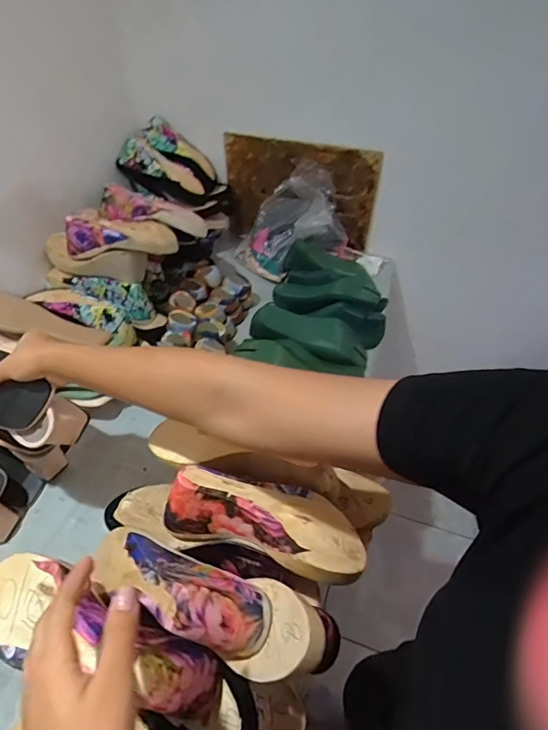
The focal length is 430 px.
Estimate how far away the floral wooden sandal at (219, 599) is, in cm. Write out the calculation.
Endpoints: (104, 536), (318, 665)
Physical span ≈ 23.6 cm
Apparent span = sqrt((318 - 104)^2 + (665 - 536)^2) = 250 px
Depth = focal length * physical span / apparent span = 430 * 23.6 / 250 = 40.6 cm
